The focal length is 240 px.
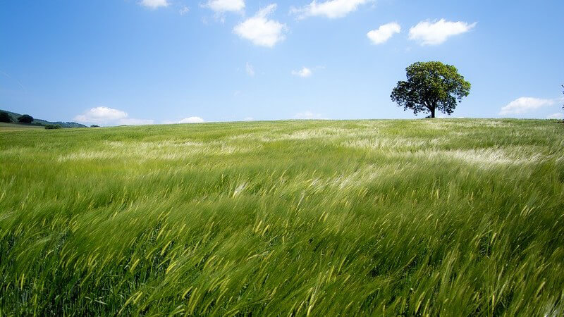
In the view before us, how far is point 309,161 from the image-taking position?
2930 mm

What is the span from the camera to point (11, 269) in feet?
2.59

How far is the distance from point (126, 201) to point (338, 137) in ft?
20.3

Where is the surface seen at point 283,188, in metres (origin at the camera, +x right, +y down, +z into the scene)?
(0.01, 0.23, 1.87)

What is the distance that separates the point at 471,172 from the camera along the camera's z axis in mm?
2170

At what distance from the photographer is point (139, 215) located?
1.17m

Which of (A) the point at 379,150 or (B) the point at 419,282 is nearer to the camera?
(B) the point at 419,282

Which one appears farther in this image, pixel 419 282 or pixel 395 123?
pixel 395 123

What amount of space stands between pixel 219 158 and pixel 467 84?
59.8 meters

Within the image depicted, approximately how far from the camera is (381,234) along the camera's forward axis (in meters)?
1.13

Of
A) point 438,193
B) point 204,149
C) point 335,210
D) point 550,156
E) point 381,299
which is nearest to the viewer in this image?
point 381,299

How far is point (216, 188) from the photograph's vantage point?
205cm

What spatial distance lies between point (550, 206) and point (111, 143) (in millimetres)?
9535

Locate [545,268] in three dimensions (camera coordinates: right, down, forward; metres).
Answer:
(0.92, 0.38, 0.85)

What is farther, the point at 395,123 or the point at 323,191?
the point at 395,123

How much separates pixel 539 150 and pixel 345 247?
15.3ft

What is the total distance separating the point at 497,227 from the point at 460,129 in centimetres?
1143

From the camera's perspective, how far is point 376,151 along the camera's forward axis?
3980mm

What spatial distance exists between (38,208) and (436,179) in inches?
99.3

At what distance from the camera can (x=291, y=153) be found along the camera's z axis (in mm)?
4207

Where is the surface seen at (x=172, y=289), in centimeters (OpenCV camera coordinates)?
(-34, 40, 75)

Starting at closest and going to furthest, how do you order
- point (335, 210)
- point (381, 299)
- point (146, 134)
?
point (381, 299), point (335, 210), point (146, 134)

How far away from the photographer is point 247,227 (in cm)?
110
